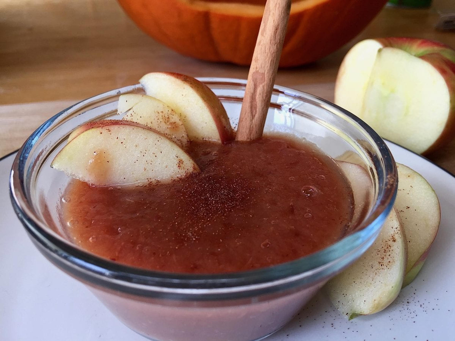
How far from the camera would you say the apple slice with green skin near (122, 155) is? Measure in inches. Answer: 9.8 inches.
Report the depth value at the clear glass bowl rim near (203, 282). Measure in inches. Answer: 7.5 inches.
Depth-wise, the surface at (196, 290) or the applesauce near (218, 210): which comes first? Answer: The surface at (196, 290).
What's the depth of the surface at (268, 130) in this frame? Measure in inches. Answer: 12.0 inches.
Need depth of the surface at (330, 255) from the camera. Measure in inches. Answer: 7.9 inches.
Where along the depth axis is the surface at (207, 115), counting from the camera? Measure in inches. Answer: 11.0 inches.
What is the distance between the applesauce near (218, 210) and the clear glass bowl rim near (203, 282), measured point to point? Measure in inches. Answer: 2.0 inches.
